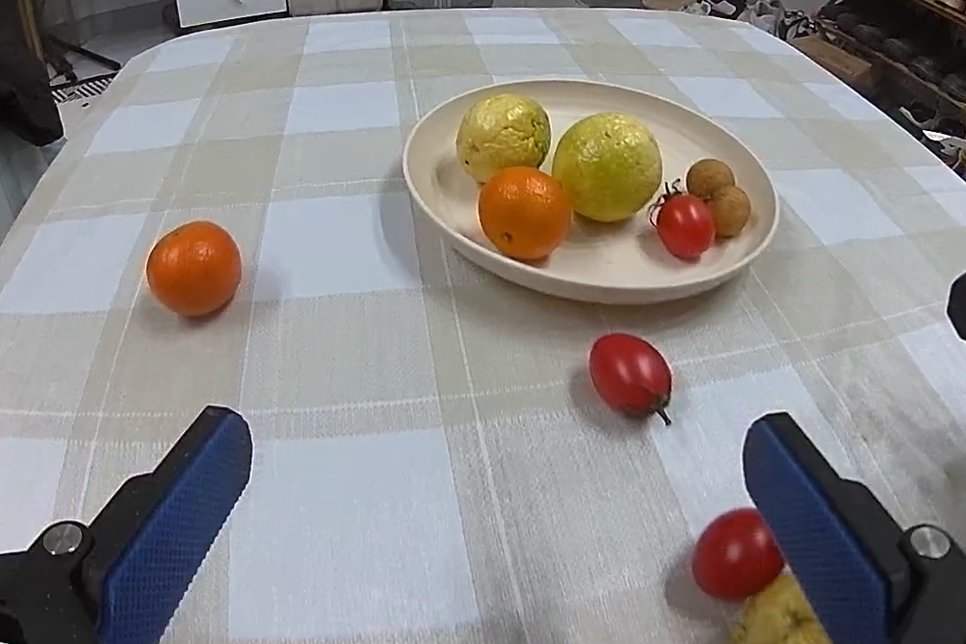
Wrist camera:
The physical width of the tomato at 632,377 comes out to 32 mm.
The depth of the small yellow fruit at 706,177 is 304 mm.
